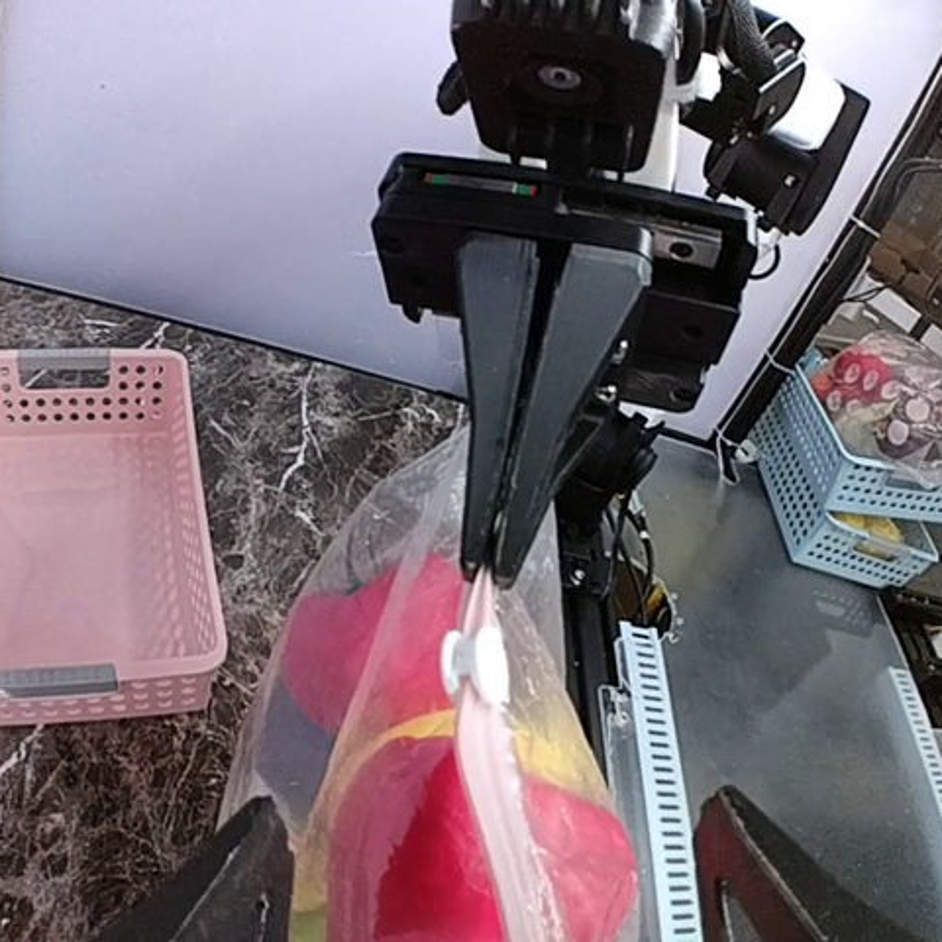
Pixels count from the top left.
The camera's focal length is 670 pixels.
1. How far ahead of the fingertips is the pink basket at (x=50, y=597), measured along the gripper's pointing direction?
26.6 centimetres
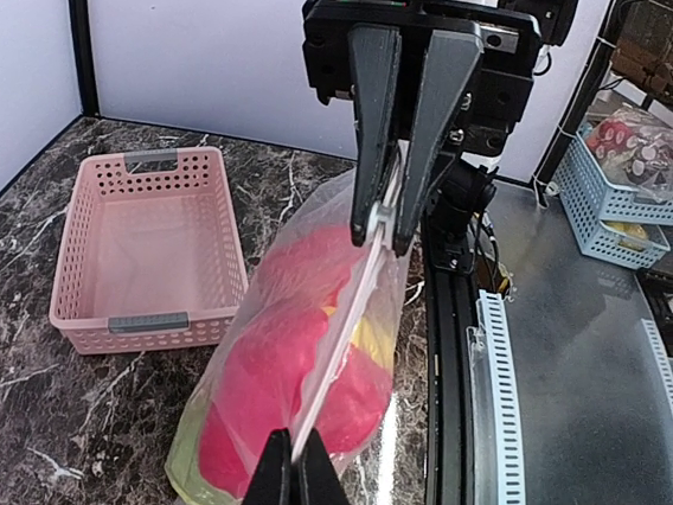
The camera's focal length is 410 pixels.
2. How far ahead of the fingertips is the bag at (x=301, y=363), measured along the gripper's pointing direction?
3.7 centimetres
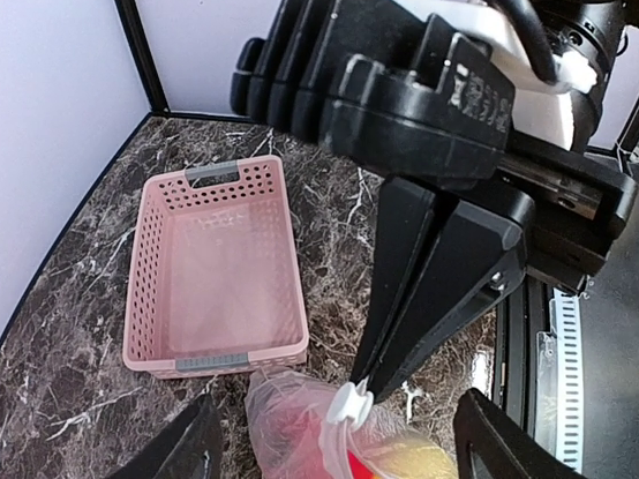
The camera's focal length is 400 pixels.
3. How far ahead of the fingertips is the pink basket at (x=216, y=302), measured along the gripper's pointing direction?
34.2 centimetres
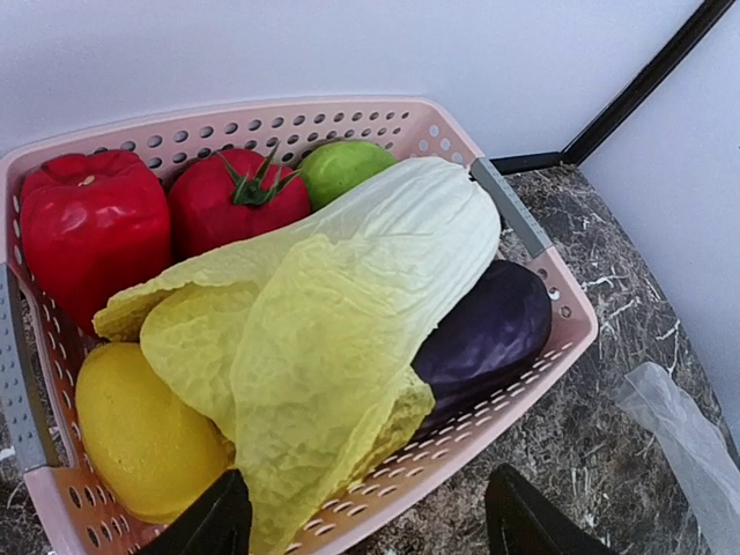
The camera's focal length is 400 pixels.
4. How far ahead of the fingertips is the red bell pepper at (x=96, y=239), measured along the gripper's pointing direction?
6.2 centimetres
